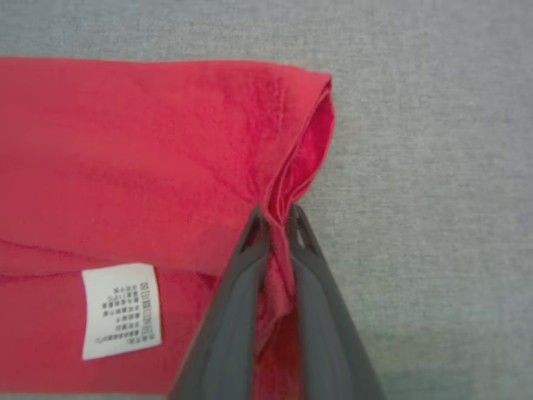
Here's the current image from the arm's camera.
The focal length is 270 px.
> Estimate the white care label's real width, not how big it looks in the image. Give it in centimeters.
2.8 cm.
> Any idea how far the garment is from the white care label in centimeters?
5.8 cm.
